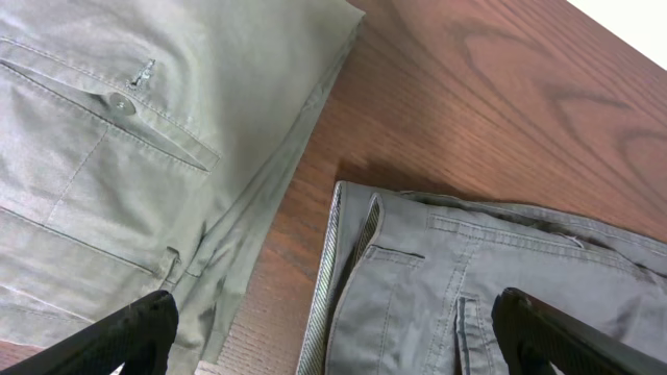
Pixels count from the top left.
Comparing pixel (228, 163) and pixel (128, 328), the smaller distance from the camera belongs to pixel (128, 328).
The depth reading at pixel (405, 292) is 25.8cm.
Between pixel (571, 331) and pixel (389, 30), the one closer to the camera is pixel (571, 331).
